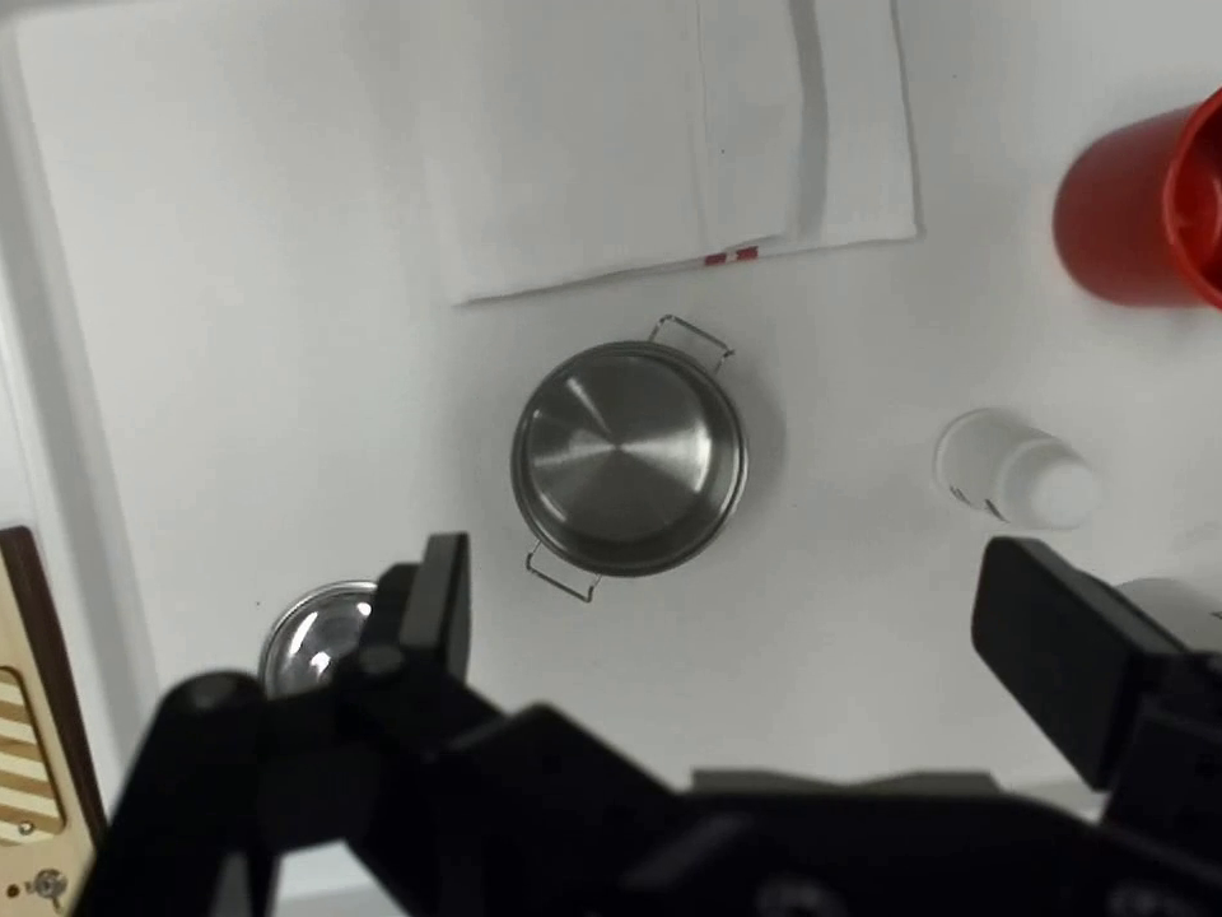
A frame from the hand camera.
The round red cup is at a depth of 40.7 cm.
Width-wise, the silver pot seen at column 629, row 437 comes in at 10.5 cm.
